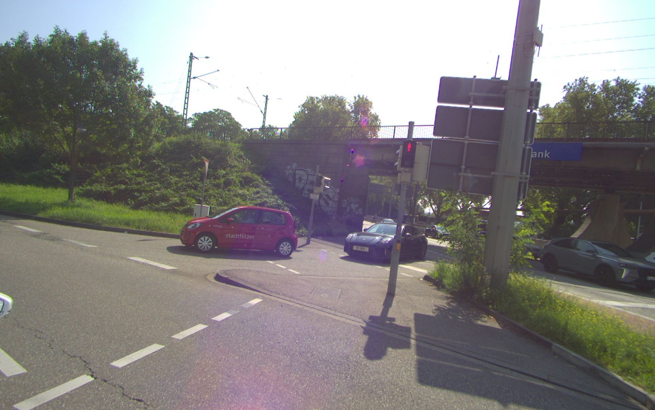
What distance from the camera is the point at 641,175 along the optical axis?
18366 millimetres

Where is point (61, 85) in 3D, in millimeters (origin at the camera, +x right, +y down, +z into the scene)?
(-12069, -5562, 15169)

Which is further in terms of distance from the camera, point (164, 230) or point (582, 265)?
point (582, 265)

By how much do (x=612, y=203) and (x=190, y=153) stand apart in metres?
29.5

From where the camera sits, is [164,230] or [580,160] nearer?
[164,230]

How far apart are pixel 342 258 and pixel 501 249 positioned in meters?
6.08

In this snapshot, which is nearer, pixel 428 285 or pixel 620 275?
pixel 428 285

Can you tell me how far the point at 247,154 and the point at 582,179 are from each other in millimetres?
23604

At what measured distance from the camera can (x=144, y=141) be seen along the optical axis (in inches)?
704

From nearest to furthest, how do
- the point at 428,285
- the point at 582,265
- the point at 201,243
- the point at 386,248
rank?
the point at 428,285 < the point at 201,243 < the point at 386,248 < the point at 582,265

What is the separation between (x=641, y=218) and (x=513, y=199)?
4206 centimetres

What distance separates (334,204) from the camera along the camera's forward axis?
2451 cm

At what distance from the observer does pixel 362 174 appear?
940 inches

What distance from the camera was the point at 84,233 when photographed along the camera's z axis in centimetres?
1059

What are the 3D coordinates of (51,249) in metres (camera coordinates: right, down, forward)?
(-6.18, 0.76, 7.48)

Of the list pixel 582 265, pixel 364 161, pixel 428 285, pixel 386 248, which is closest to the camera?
pixel 428 285

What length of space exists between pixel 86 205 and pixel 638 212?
4913cm

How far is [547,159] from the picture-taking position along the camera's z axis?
1804 centimetres

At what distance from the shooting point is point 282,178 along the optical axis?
86.9ft

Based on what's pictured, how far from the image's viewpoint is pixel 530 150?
25.0 feet

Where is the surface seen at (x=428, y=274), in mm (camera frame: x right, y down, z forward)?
(2875, 1675, 9738)

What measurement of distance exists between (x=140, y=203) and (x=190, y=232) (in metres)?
10.2

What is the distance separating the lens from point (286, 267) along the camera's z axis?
8998 millimetres
